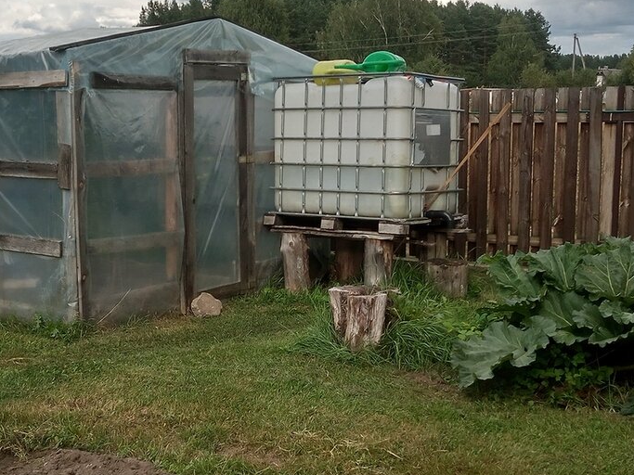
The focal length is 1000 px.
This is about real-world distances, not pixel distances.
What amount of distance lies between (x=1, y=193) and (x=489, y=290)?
15.1 ft

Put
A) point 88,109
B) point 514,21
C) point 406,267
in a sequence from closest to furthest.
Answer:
1. point 88,109
2. point 406,267
3. point 514,21

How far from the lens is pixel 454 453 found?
5241 millimetres

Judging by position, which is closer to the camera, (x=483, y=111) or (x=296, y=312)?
(x=296, y=312)

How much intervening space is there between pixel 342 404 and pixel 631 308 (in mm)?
1835

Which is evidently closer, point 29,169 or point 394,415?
point 394,415

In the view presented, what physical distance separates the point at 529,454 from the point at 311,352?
2.36 metres

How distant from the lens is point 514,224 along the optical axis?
10.8 meters

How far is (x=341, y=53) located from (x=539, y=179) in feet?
146

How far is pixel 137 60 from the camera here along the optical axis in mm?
8783

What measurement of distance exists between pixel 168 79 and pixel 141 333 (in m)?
2.40

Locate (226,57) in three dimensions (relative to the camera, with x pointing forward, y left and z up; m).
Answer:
(9.77, 0.90, 1.76)

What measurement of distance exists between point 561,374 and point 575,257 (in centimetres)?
82

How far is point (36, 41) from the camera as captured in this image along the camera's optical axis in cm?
916

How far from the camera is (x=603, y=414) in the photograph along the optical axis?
5.89 metres

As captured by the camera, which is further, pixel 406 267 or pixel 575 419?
pixel 406 267

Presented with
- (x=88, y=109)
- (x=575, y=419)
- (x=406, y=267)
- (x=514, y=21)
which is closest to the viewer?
(x=575, y=419)

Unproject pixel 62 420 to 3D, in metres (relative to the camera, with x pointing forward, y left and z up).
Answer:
(5.67, 1.47, -1.06)

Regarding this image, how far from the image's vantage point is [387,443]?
5308 mm

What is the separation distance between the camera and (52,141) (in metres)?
8.31

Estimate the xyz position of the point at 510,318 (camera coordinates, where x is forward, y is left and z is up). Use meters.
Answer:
(6.47, -1.23, -0.52)

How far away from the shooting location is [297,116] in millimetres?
9801

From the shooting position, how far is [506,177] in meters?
10.8
